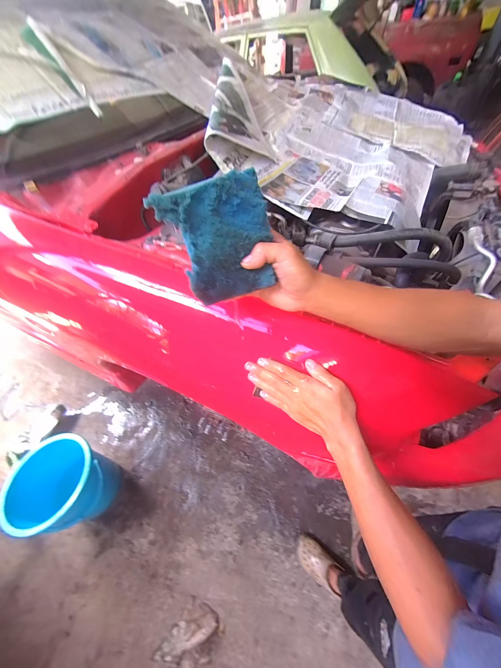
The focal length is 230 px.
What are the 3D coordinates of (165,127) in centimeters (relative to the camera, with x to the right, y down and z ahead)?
(-22.8, -55.5, 63.8)

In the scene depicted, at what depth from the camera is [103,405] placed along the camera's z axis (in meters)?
1.372

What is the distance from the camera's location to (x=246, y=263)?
0.249 m

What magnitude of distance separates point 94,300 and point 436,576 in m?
0.659

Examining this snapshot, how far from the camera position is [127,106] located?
60.1 centimetres

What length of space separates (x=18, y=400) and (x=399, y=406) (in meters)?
1.993

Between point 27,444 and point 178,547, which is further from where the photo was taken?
point 27,444

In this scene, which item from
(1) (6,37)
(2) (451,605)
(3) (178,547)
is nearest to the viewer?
(2) (451,605)

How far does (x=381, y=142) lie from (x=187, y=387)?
99.5cm

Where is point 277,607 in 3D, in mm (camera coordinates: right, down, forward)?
(95, 959, 800)

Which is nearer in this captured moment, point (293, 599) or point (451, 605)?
point (451, 605)

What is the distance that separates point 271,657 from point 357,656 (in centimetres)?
27.0

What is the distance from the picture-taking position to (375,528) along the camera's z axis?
0.256m

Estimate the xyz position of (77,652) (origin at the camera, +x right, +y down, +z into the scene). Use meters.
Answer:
(-0.594, 1.096, 0.785)

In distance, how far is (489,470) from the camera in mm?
404

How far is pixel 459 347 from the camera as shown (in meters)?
0.288

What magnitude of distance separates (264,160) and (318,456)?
0.719 meters

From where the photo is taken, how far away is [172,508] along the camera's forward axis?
101.8cm

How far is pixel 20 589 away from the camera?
876mm

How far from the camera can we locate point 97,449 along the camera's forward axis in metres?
1.210

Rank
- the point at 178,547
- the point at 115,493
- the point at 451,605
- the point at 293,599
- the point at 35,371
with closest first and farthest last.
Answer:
the point at 451,605 → the point at 293,599 → the point at 178,547 → the point at 115,493 → the point at 35,371

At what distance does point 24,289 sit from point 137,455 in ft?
3.124
